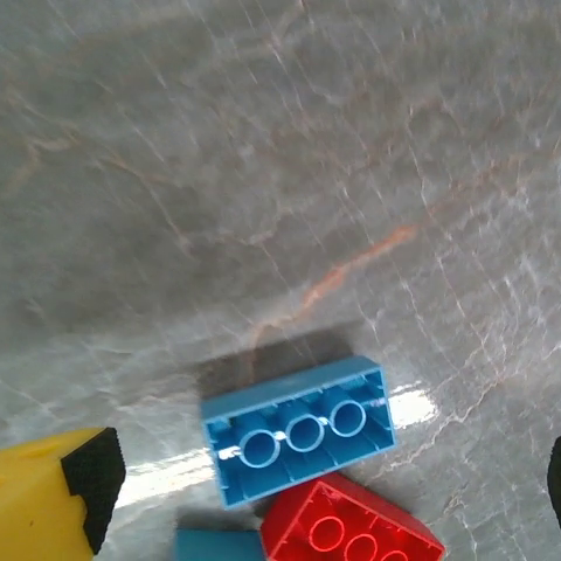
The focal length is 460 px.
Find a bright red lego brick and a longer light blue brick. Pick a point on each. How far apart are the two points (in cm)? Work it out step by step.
Bright red lego brick: at (327, 519), depth ≈ 16.5 cm
Longer light blue brick: at (291, 429), depth ≈ 16.0 cm
Difference in the image plane ≈ 3.7 cm
Depth difference = 16.5 - 16.0 = 0.5 cm
Straight-line distance = √(difference in the image plane² + depth difference²) = √(3.7² + 0.5²) = 3.7 cm
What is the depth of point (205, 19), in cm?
15.8
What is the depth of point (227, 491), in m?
0.149
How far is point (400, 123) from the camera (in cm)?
18.4
